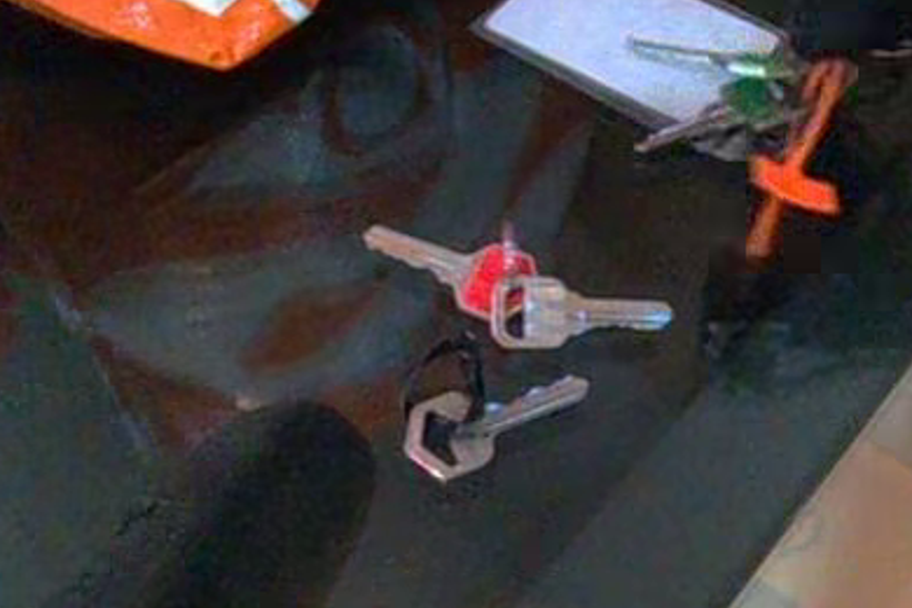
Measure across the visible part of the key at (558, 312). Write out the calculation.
Real span ≈ 4.7 cm
Edge pixels: (494, 312), (672, 312)
Span in the image = 672 − 494 = 178 px
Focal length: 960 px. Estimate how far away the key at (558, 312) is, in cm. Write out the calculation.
Depth = focal length × real span ÷ span in the image = 960 × 4.7 ÷ 178 = 25.3 cm
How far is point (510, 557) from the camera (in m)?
0.224
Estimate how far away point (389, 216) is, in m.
0.267
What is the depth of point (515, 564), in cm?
22.3
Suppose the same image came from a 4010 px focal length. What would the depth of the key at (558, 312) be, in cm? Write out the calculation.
Depth = focal length × real span ÷ span in the image = 4010 × 4.7 ÷ 178 = 105.9 cm
